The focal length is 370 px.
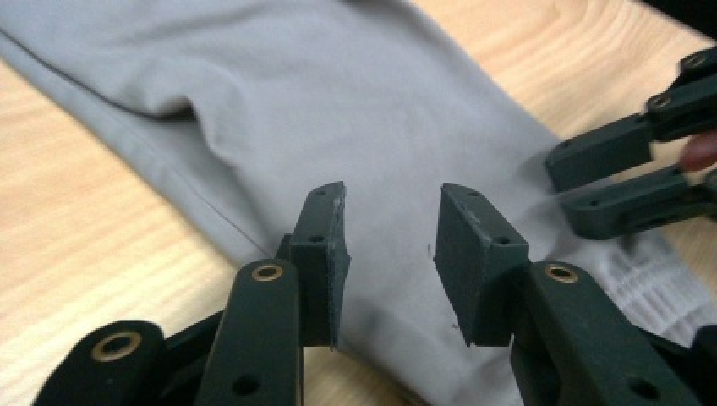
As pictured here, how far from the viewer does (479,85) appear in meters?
0.21

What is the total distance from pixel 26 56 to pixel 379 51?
0.18 m

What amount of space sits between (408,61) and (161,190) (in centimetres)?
15.3

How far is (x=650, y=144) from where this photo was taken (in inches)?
5.96

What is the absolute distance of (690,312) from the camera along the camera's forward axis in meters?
0.16

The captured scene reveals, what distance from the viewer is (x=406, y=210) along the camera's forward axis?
0.17m

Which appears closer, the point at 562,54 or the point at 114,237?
the point at 114,237

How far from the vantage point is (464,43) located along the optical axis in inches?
9.63

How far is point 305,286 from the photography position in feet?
0.24

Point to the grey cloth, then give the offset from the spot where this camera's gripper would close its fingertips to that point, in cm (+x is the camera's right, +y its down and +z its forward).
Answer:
(339, 109), offset (-2.0, -5.7, 8.0)

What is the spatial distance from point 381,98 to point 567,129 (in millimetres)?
110

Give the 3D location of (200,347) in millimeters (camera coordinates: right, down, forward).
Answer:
(-27, 24, 61)

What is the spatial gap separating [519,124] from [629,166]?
0.202 feet

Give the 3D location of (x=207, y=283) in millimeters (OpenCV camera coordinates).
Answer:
(-55, 29, 133)

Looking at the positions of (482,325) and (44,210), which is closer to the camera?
(482,325)

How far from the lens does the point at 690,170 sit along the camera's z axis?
0.15 meters

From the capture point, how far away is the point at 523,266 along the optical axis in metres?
0.07

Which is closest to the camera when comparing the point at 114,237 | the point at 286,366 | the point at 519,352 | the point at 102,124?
the point at 286,366
